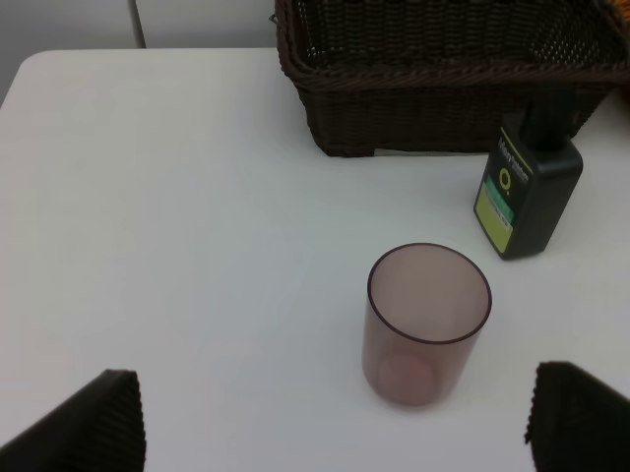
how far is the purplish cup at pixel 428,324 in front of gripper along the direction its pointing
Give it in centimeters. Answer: 24.0 centimeters along the approach axis.
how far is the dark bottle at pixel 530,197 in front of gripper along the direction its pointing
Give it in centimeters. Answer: 28.1 centimeters along the approach axis.
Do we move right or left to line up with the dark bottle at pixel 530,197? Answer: From what I can see, right.
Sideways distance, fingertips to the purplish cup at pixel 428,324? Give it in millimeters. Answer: It's 70 millimeters to the right.
